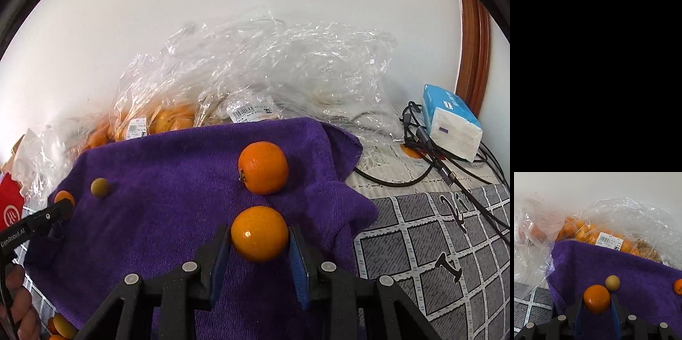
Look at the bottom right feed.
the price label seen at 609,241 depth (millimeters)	238
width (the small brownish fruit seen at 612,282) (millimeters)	24
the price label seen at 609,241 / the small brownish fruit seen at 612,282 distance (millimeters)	116
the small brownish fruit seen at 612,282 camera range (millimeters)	159
